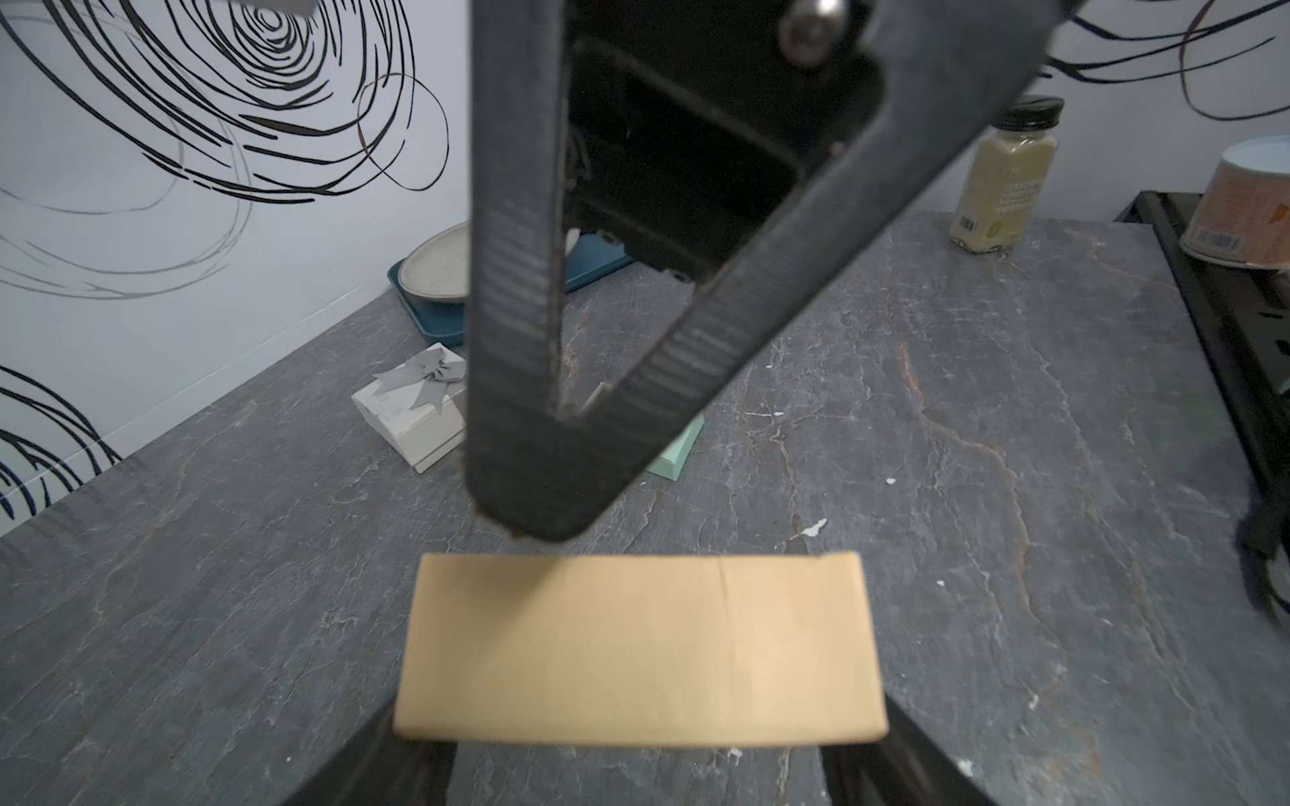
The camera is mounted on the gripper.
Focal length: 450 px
How long is the tan cardboard box at (629, 642), as best you can tell?
Options: 7.8 cm | 15.4 cm | 4.0 cm
7.8 cm
